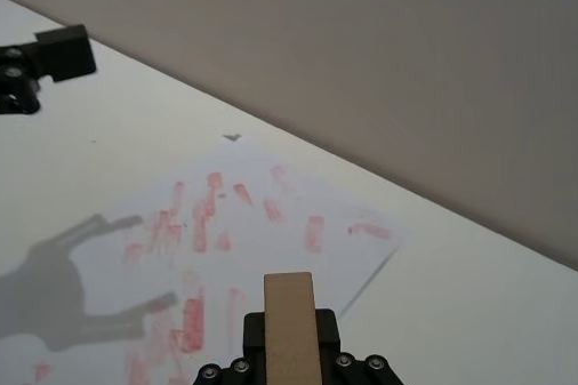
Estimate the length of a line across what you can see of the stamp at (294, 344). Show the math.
Physical size ≈ 1.9 cm
Opposite edges: (263, 346), (320, 343)
Apparent size = √((320 - 263)² + (346 - 343)²) = 57 px
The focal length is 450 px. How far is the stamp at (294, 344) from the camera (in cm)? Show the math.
Depth = focal length × physical size / apparent size = 450 × 1.9 / 57 = 15.0 cm
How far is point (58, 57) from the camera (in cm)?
18.4
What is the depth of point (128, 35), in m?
0.573
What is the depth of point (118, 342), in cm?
29.5
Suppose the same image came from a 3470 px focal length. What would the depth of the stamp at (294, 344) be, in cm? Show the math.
Depth = focal length × physical size / apparent size = 3470 × 1.9 / 57 = 115.7 cm
